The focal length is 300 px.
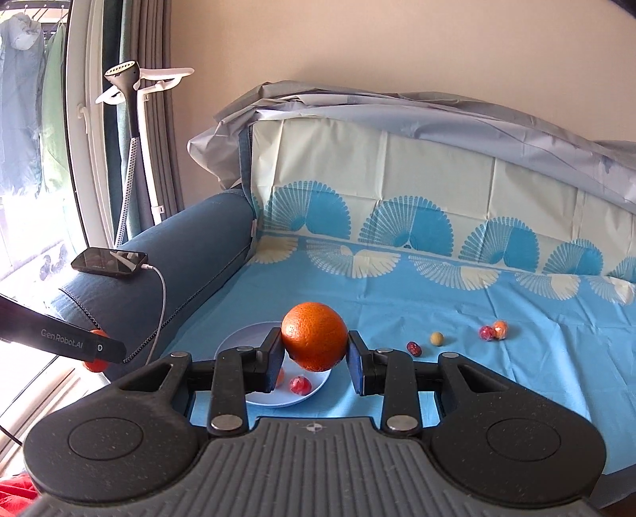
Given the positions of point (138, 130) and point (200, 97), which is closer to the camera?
point (138, 130)

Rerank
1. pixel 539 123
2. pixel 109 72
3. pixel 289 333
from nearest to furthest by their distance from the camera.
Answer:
pixel 289 333, pixel 109 72, pixel 539 123

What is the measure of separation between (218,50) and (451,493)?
4.094ft

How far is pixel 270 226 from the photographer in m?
0.87

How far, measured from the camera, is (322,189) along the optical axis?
2.688 feet

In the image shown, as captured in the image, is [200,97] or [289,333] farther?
[200,97]

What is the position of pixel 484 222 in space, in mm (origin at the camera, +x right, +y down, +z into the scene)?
(476, -121, 737)

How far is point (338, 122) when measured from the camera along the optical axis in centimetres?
76.1

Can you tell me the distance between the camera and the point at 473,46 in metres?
0.67

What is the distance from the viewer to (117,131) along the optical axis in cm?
81.3

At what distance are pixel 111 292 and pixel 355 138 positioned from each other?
69.3 centimetres

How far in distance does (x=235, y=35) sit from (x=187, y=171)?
0.60 meters

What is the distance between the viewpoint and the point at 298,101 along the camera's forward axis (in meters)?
0.78

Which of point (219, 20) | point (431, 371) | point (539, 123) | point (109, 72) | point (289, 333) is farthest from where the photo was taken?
point (219, 20)

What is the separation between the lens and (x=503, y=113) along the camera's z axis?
67.9 centimetres

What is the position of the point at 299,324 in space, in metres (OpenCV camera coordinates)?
(-0.007, 0.025, 0.127)

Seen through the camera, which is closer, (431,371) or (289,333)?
(431,371)

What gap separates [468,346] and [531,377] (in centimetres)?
14.6

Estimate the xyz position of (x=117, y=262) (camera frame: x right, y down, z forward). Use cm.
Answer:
(-36.1, -0.7, 45.7)

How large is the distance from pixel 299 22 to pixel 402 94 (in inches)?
17.41

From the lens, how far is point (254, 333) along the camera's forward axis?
1.752 feet

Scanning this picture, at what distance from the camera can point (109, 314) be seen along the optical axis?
15.20 inches

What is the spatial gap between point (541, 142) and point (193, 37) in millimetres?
1279
